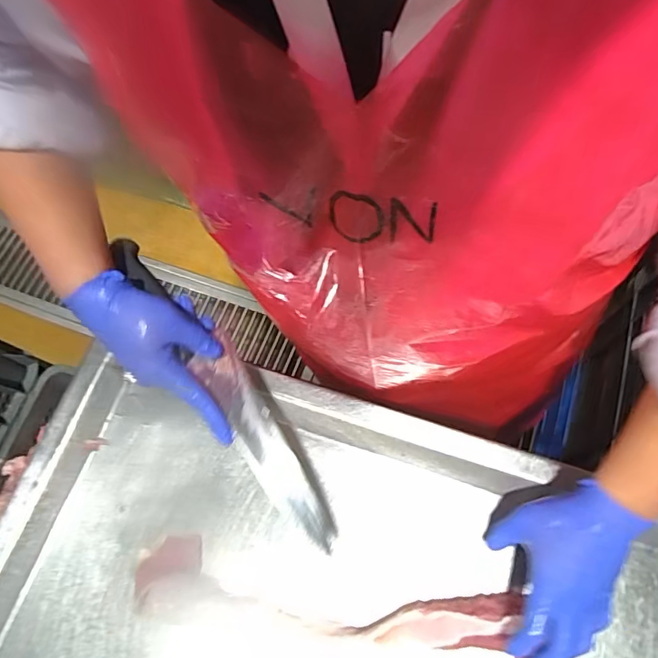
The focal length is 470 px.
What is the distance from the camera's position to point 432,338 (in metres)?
0.338

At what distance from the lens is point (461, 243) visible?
0.805 feet

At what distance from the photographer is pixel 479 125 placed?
0.199 metres

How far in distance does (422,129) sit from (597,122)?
0.070m

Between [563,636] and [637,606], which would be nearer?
[563,636]

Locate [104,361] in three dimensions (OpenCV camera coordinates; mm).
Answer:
(-254, 39, 563)

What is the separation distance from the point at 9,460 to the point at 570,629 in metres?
0.957

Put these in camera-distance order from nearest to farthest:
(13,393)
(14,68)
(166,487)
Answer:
(14,68) → (166,487) → (13,393)

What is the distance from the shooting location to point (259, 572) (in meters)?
0.489

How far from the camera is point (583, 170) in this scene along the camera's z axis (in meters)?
0.201

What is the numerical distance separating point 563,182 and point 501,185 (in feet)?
0.088

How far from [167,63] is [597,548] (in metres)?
0.454

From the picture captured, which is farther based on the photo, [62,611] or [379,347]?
[62,611]

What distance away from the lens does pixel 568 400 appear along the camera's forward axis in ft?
3.552

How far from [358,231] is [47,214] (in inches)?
11.22

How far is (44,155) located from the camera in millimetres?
408

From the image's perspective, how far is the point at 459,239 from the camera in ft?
0.798

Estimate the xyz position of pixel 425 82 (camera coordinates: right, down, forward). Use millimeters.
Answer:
(40, -100, 196)

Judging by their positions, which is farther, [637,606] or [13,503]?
[13,503]

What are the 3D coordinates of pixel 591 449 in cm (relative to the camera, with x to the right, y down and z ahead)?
(53.0, 24.2, 90.1)

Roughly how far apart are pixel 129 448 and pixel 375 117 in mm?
474

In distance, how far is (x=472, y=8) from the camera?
0.566 ft

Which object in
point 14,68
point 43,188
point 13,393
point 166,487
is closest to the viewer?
point 14,68
